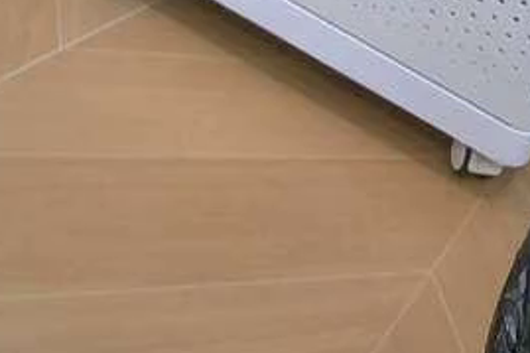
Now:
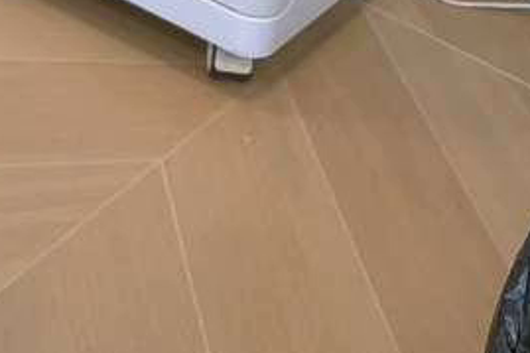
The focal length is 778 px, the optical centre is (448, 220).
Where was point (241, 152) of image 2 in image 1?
[499, 261]
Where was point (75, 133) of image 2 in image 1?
[352, 241]
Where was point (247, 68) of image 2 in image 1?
[497, 170]
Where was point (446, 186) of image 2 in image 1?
out of view
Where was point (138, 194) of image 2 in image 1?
[421, 310]
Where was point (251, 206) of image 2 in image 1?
hidden
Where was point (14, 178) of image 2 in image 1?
[311, 294]
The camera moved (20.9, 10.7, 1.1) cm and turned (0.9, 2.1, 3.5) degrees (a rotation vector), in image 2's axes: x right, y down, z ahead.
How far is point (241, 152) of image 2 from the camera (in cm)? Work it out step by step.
Match in image 1: (499, 261)
Lens distortion: small
Without the rotation = (499, 261) rotated by (-0.9, -2.1, -3.5) degrees = (473, 271)
Shift in x = 473 - 241 = 232 px
Pixels from centre = 473 - 448 = 25 px
Depth = (focal length * move right - pixels from centre * move ahead) / shift = (778 * 20.9 - 25 * 1.1) / 232 = (16260.2 - 27.5) / 232 = 16232.7 / 232 = 70.0 cm
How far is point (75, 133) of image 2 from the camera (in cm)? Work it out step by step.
Match in image 1: (352, 241)
Lens distortion: small
Without the rotation = (352, 241) rotated by (-0.9, -2.1, -3.5) degrees = (325, 260)
Shift in x = 325 - 75 = 250 px
Pixels from centre = 325 - 448 = -123 px
Depth = (focal length * move right - pixels from centre * move ahead) / shift = (778 * 20.9 - (-123) * 1.1) / 250 = (16260.2 - (-135.3)) / 250 = 16395.5 / 250 = 65.6 cm
